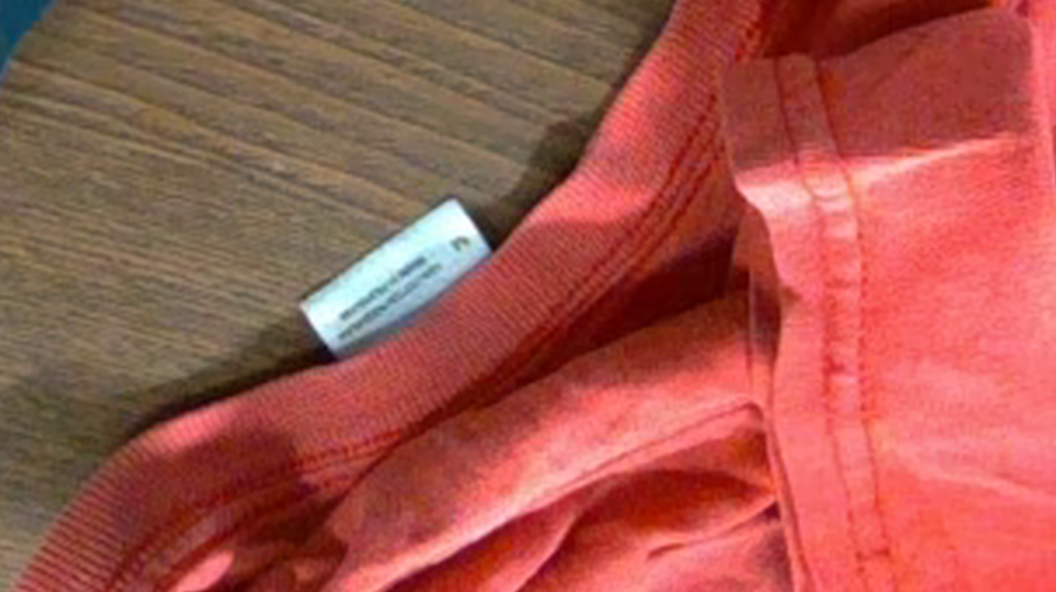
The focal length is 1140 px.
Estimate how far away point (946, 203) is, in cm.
16.0
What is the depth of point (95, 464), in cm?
19.9
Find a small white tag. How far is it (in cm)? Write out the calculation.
Pixel: (406, 273)
Endpoints: (319, 336), (473, 228)
Size in the image = √((473 − 319)² + (336 − 228)²) = 188 px
Actual size ≈ 3.3 cm
Distance from the camera = focal length × actual size ÷ size in the image = 1140 × 3.3 ÷ 188 = 20.0 cm
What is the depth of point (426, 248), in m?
0.199
